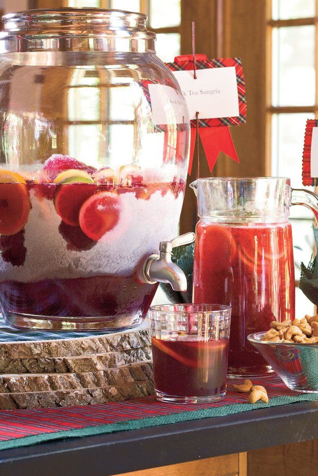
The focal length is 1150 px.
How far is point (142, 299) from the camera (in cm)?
124.8
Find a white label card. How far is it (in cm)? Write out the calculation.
Pixel: (210, 92)
Edges: (175, 78), (238, 102)
Span in the image = sqrt((238 - 175)**2 + (102 - 78)**2) = 67 px
Physical span ~ 8.2 cm
Depth = focal length * physical span / span in the image = 1150 * 8.2 / 67 = 140.7 cm
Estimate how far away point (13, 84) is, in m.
1.22
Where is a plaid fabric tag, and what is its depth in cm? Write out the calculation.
Pixel: (210, 64)
Edges: (196, 54), (242, 123)
Span in the image = sqrt((242 - 196)**2 + (123 - 54)**2) = 83 px
Physical span ~ 10.1 cm
Depth = focal length * physical span / span in the image = 1150 * 10.1 / 83 = 139.9 cm
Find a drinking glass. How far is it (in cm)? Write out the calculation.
Pixel: (190, 352)
Edges: (190, 403), (191, 304)
Span in the image = sqrt((191 - 190)**2 + (403 - 304)**2) = 99 px
Physical span ~ 9.5 cm
Depth = focal length * physical span / span in the image = 1150 * 9.5 / 99 = 110.4 cm
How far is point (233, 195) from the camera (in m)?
1.20
